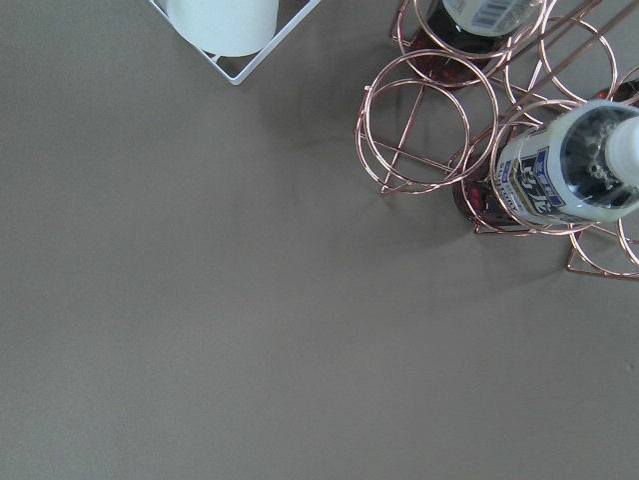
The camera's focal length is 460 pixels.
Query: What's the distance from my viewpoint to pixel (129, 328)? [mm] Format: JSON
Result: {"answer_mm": 408}
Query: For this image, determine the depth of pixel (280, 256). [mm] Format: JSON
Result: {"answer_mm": 408}
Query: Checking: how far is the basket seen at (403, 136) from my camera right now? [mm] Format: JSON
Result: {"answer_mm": 406}
